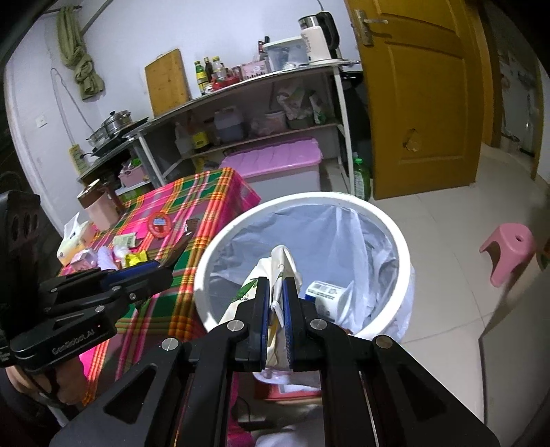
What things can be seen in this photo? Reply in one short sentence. A lined round bin, a table with a plaid cloth, kitchen shelves, a door, a small stool and a black gripper are in view.
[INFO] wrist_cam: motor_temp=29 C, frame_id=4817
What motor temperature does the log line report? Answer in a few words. 29 C
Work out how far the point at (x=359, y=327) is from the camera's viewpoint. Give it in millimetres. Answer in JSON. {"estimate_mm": 271}
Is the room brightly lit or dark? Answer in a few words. Fairly brightly lit
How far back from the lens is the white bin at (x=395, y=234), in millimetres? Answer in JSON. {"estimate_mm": 207}
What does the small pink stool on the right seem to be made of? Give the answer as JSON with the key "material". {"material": "plastic"}
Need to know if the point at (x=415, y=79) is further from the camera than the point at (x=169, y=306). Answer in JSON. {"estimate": true}
